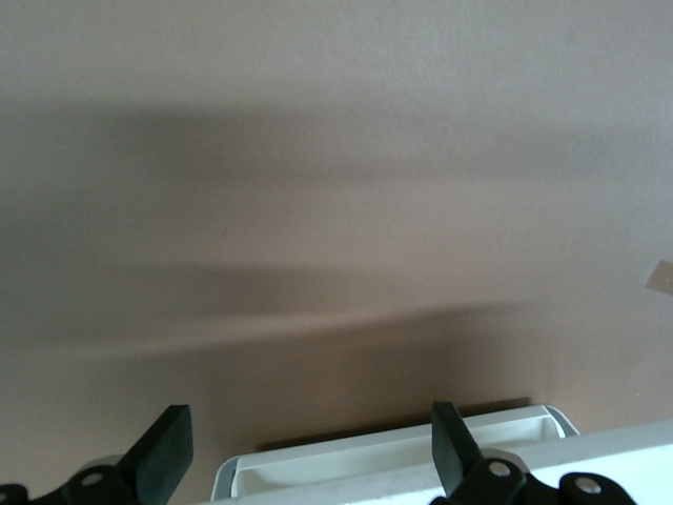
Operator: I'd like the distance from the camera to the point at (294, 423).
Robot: I'd estimate 0.325 meters.
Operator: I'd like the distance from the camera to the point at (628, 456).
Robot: I'd estimate 0.210 meters.
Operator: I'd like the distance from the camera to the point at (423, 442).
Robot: I'd estimate 0.319 meters.
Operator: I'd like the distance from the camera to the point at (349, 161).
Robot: I'd estimate 0.250 meters.
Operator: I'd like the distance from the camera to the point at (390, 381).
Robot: I'd estimate 0.318 meters.
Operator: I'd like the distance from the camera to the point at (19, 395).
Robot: I'd estimate 0.289 meters.
